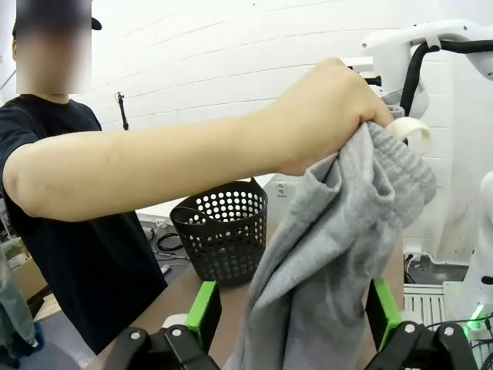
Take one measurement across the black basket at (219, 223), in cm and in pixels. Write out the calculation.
Real size ≈ 20.4 cm
Edges: (186, 251), (266, 222)
Apparent size = sqrt((266 - 186)^2 + (251 - 222)^2) = 85 px
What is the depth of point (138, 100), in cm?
220.1
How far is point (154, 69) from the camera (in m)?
2.02
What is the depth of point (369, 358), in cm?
42.2
